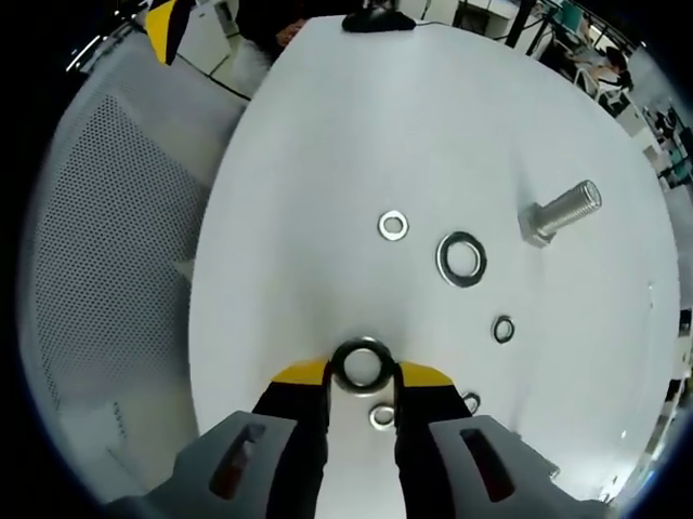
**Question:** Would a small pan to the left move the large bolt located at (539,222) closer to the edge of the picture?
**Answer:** Yes

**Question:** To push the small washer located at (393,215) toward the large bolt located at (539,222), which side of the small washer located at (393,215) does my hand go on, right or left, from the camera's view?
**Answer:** Left

